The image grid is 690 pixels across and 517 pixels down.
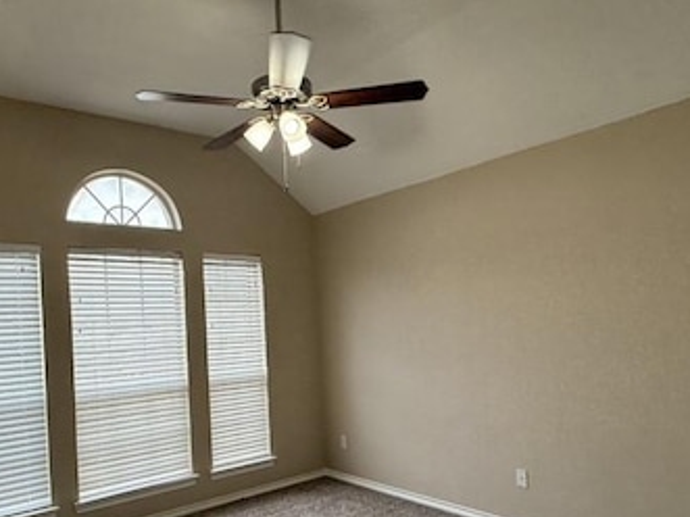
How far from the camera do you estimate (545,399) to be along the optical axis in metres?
3.58

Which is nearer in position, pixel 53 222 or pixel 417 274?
pixel 53 222

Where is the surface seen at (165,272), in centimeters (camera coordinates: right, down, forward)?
(-136, 12, 409)

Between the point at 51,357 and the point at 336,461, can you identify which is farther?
the point at 336,461

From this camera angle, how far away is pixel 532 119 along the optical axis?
3.56m

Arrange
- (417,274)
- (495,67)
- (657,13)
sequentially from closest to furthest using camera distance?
1. (657,13)
2. (495,67)
3. (417,274)

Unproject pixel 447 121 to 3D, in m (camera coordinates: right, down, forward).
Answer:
(0.62, -0.84, 3.74)

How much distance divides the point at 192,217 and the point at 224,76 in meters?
1.22

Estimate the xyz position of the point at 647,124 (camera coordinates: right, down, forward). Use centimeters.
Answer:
(161, -70, 330)

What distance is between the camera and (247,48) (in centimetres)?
318

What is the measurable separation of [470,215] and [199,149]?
2.08 metres

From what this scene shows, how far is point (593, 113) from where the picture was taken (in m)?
3.41

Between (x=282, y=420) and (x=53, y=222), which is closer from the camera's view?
(x=53, y=222)

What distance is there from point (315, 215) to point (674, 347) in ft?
9.84

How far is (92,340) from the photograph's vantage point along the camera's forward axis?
11.9ft

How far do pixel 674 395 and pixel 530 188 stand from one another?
146 cm

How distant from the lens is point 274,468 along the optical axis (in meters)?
4.53

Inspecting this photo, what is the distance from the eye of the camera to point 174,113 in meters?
3.94

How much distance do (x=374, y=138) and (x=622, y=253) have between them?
5.75ft

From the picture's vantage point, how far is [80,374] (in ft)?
11.6

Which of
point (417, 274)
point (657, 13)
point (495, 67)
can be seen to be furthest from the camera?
point (417, 274)

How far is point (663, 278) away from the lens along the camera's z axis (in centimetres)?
317

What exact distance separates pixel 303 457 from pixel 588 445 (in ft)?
7.91
